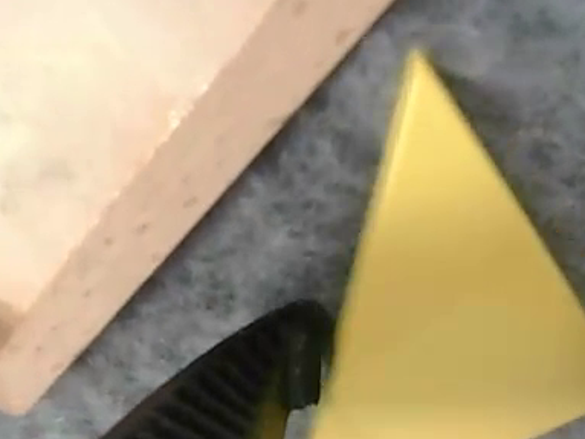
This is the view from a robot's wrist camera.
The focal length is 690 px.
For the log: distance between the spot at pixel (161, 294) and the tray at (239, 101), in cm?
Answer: 4.4
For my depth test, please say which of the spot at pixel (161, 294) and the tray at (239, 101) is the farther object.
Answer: spot at pixel (161, 294)
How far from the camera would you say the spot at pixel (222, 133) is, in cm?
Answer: 10.5
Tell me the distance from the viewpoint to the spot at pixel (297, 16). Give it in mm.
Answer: 94
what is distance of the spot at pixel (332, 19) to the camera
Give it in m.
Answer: 0.094
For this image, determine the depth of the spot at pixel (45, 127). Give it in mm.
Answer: 113
